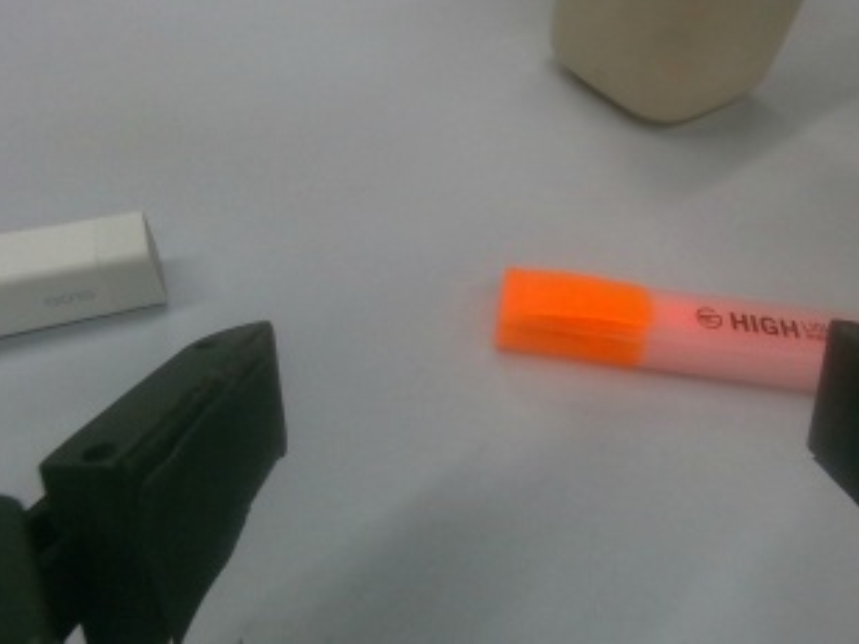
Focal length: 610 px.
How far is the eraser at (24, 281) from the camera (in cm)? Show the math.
True span ≈ 2.5 cm
Opposite edges: (16, 233), (33, 329)
Span in pixels = sqrt((33 - 16)^2 + (329 - 233)^2) = 97 px
Depth = focal length * true span / span in pixels = 610 * 2.5 / 97 = 15.7 cm
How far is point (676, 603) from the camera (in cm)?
13.0
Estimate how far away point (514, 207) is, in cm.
21.1
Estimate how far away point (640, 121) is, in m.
0.257
